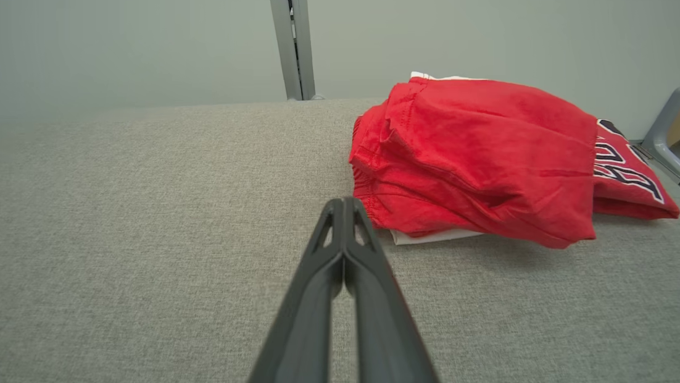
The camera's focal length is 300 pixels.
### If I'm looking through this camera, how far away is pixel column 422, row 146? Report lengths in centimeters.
19.3 cm

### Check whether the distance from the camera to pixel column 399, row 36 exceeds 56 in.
No

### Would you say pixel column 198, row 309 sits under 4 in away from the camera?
No

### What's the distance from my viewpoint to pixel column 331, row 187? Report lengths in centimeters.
26.3 cm

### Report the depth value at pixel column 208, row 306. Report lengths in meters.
0.189 m

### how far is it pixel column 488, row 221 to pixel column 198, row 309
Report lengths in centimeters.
18.7 cm

